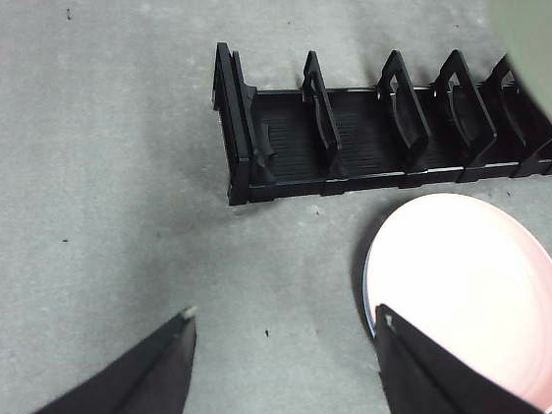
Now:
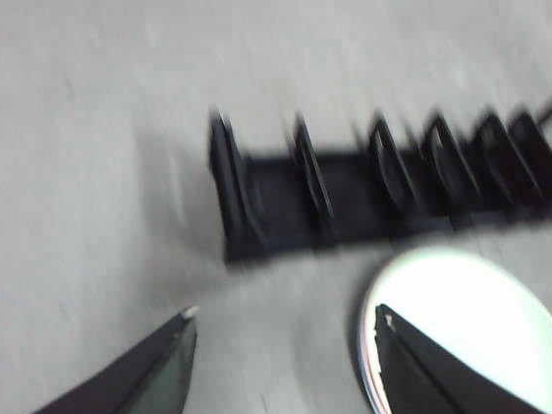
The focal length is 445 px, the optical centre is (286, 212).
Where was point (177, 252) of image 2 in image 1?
[181, 186]
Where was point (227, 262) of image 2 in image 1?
[232, 201]
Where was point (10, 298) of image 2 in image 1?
[11, 226]
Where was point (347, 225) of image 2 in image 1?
[355, 164]
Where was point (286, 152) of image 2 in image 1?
[294, 83]
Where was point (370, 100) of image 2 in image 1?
[384, 35]
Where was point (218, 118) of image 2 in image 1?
[224, 44]
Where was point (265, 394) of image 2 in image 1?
[269, 327]
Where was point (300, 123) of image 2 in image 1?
[310, 54]
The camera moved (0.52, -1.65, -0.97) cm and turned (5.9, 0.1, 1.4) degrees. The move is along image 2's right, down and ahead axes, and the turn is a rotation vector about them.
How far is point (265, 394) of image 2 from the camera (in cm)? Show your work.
In image 1: (269, 327)
Lens distortion: small
With the camera's turn undone = (269, 327) rotated by (-5.9, -0.1, -1.4) degrees = (271, 378)
Disparity in y = 378 − 394 = -16 px
Pixels from centre = 378 − 212 = 166 px
Depth = (focal length × move down − pixels from centre × move ahead) ÷ disparity = (445 × (-1.65) − 166 × (-0.97)) ÷ (-16) = (-734.25 − (-161.02)) ÷ (-16) = -573.23 ÷ (-16) = 35.8 cm
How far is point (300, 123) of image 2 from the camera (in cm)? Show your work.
In image 1: (310, 54)
Lens distortion: small
With the camera's turn undone = (310, 54) rotated by (-5.9, -0.1, -1.4) degrees = (305, 103)
Disparity in y = 103 − 123 = -20 px
Pixels from centre = 103 − 212 = -109 px
Depth = (focal length × move down − pixels from centre × move ahead) ÷ disparity = (445 × (-1.65) − (-109) × (-0.97)) ÷ (-20) = (-734.25 − 105.73) ÷ (-20) = -839.98 ÷ (-20) = 42.0 cm
